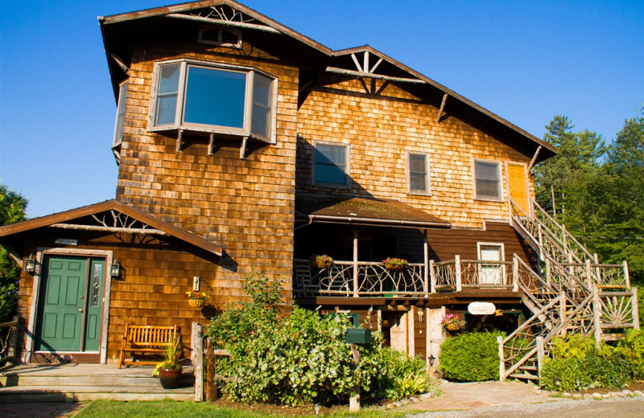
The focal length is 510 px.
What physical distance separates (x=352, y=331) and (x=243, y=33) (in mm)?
8034

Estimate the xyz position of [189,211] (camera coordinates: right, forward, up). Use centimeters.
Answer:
(-306, 1188, -7)

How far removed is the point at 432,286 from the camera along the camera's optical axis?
586 inches

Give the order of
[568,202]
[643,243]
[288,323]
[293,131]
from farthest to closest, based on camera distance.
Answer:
[568,202] > [643,243] > [293,131] > [288,323]

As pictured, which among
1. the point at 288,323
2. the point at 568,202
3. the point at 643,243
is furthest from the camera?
the point at 568,202

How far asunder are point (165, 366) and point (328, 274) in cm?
670

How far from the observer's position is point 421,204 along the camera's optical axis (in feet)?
57.4

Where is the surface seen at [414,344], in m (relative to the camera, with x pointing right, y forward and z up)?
(2.67, 14.76, -3.89)

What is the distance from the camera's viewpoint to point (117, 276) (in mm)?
11133

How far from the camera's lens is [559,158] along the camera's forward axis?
2217 inches

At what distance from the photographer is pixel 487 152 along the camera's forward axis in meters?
18.7

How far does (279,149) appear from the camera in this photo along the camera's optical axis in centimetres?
1278

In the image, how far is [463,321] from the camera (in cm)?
1434

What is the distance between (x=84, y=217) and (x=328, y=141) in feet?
27.9

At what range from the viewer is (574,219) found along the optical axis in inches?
1483

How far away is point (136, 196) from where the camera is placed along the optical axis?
1166cm

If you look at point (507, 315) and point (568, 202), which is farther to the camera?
point (568, 202)

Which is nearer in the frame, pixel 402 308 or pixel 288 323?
pixel 288 323

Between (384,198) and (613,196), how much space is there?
23801 mm

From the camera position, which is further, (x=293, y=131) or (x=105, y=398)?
(x=293, y=131)

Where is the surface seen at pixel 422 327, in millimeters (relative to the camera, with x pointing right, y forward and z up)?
(2908, 14930, -3445)

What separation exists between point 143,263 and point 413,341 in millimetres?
7845

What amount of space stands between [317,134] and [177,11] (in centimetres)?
641
